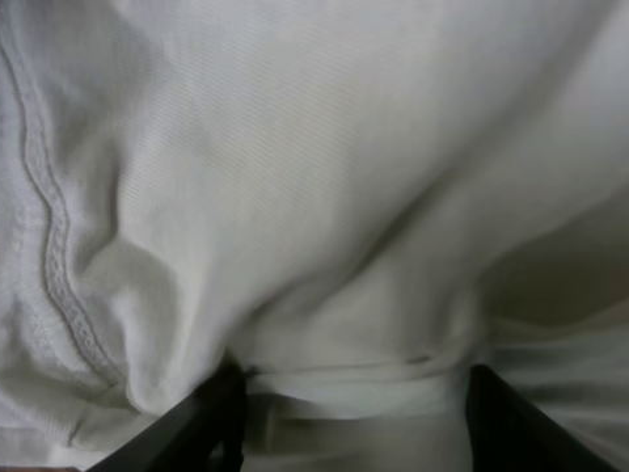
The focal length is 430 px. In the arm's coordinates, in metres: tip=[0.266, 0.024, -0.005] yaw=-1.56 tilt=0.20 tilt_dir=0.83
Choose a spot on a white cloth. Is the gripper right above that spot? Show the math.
White cloth: pixel (368, 192)
Where the gripper would land: (359, 372)
Gap right in the image ≈ 0.001 m
Gap up in the image ≈ 0.044 m
Image right, in the arm's axes = (cos(yaw), sin(yaw)) = (cos(-1.56), sin(-1.56)) = (0.011, -1.000)
Image up, in the arm's axes = (-sin(yaw), cos(yaw)) = (1.000, 0.011)
Move = gap right × image right + gap up × image up = 0.001 × (0.011, -1.000) + 0.044 × (1.000, 0.011) = (0.044, -0.001) m
Target = tip + move = (0.266, 0.024) + (0.044, -0.001) = (0.310, 0.023) m
Length of the move = √(0.044² + (-0.001)²) = 0.044 m
Lined up (within 0.02 m)? 0.044 ≥ 0.02, so no
